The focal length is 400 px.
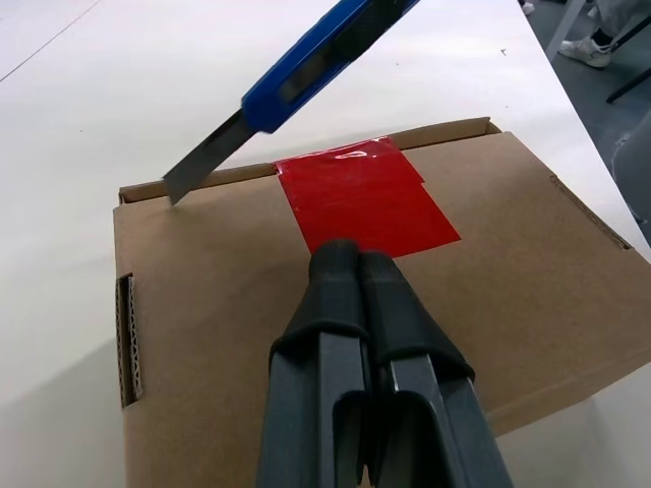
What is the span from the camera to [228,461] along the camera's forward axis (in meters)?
0.08

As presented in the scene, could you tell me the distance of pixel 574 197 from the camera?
0.14 metres

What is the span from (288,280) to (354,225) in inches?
1.23

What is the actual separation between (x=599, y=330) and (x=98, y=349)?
16.4 centimetres

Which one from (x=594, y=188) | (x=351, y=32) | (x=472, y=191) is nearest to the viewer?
(x=351, y=32)

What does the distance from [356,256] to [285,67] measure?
0.202 ft

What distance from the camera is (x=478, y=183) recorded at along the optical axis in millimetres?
146

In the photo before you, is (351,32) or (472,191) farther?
(472,191)

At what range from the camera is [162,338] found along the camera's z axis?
103 millimetres

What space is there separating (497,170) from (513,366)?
81 millimetres

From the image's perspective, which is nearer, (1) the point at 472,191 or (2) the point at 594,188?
(1) the point at 472,191

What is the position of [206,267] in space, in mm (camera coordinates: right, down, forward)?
(-35, 6, 119)

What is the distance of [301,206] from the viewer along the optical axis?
0.14m

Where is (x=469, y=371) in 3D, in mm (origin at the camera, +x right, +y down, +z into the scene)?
(23, 20, 64)

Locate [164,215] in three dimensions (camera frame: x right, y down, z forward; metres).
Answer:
(-0.054, -0.011, 0.134)

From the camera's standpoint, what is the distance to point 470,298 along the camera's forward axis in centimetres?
11.3

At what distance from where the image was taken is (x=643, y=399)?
0.14m

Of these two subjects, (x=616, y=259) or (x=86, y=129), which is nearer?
(x=616, y=259)

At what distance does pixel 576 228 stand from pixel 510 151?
0.04m

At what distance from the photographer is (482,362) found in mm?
100

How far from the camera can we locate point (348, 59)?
11.5cm

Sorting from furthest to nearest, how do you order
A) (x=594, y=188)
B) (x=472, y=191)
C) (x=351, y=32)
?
1. (x=594, y=188)
2. (x=472, y=191)
3. (x=351, y=32)

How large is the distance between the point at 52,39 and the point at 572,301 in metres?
0.39
